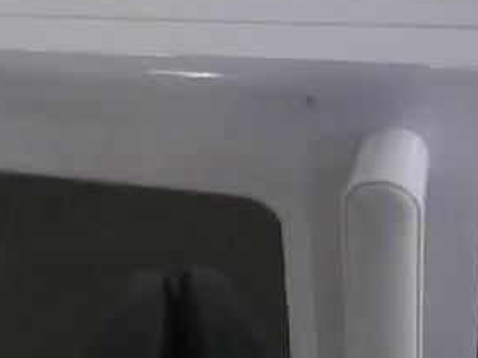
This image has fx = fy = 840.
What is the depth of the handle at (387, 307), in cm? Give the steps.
True size ≈ 2.1 cm
Endpoints: (345, 306), (421, 308)
Apparent size = sqrt((421 - 345)^2 + (308 - 306)^2) = 76 px
Distance from the camera = focal length * true size / apparent size = 840 * 2.1 / 76 = 23.2 cm
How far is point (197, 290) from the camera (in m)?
0.110
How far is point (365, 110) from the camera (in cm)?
24.7
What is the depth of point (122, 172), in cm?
29.2
